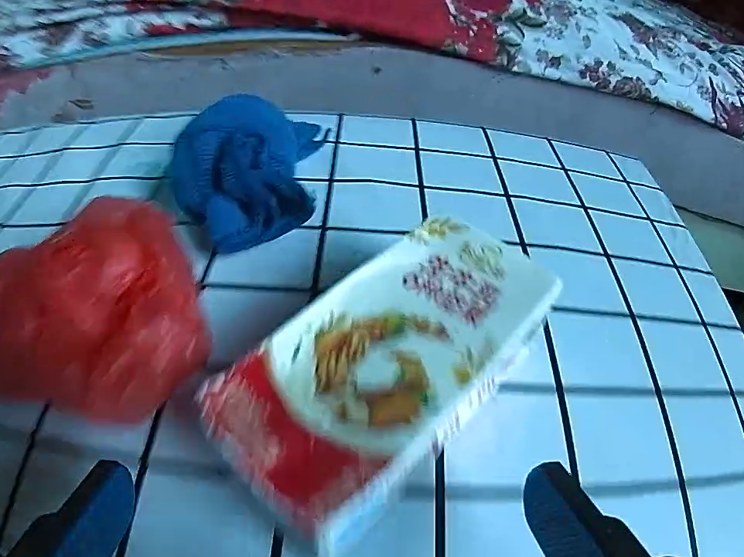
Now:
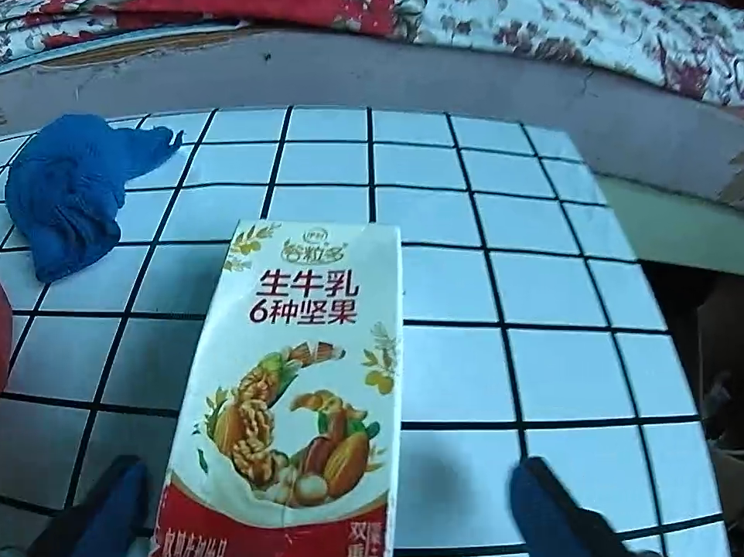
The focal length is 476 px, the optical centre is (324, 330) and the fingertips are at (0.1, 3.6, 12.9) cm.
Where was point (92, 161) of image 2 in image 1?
[273, 140]
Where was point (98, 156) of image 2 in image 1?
[276, 137]
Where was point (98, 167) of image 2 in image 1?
[278, 147]
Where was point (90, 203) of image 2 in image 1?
[282, 180]
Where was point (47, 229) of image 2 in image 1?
[230, 201]
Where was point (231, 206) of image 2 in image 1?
[380, 201]
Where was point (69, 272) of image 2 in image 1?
[247, 246]
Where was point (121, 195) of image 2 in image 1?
[294, 178]
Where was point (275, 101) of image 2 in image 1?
[386, 111]
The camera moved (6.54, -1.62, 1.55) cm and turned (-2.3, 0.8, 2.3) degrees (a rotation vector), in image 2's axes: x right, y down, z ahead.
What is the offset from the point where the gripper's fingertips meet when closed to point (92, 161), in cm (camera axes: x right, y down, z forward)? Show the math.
Match in image 1: (273, 140)
Lens distortion: too large to triangulate
Estimated depth ≈ 16.1 cm
Right of the camera ≈ -9.1 cm
Down from the camera ≈ -6.6 cm
Offset = (right, down, depth) - fingertips = (-9.1, -6.6, 16.1) - (0.1, 3.6, 12.9) = (-9.2, -10.2, 3.2) cm
If I closed now, would that point be between the fingertips? no
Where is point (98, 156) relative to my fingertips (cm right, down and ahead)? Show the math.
Match in image 1: (276, 137)
Lens distortion: too large to triangulate
Estimated depth ≈ 16.4 cm
Right of the camera ≈ -9.0 cm
Down from the camera ≈ -6.9 cm
Offset = (right, down, depth) - fingertips = (-9.0, -6.9, 16.4) - (0.1, 3.6, 12.9) = (-9.1, -10.5, 3.5) cm
If I closed now, would that point be between the fingertips? no
